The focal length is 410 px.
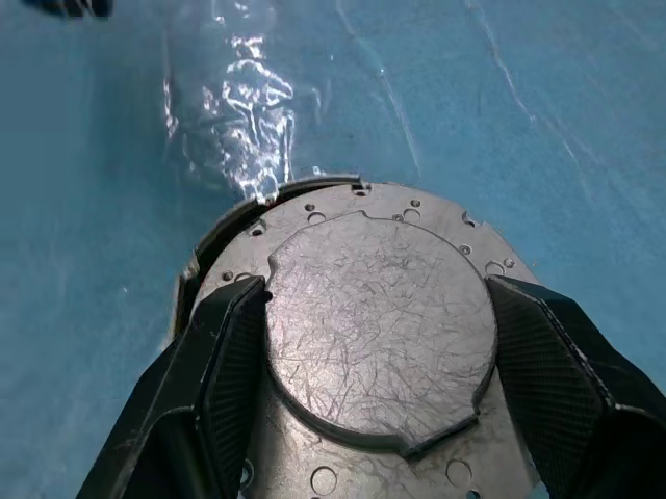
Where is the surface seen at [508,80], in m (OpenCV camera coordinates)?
(0.088, -0.083, 0.199)

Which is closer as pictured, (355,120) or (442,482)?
(442,482)

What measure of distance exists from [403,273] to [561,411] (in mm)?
42

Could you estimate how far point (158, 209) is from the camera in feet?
0.57

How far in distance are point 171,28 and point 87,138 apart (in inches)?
3.44

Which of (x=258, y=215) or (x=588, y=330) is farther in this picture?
(x=258, y=215)

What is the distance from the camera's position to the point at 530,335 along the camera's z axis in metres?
0.08

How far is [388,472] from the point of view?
77mm

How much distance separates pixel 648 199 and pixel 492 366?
128mm

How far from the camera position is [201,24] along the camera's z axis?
0.773 feet

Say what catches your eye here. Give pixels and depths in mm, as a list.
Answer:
- lid (380,333): 90 mm

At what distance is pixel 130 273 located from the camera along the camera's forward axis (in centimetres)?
16.0

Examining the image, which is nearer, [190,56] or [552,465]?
[552,465]

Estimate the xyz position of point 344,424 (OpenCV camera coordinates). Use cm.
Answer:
(0.3, 3.3, 7.8)

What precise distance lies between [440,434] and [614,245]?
0.12 meters

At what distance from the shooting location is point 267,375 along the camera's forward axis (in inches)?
3.54

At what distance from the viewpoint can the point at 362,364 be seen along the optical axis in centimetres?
8.6

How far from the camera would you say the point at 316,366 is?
0.09 metres
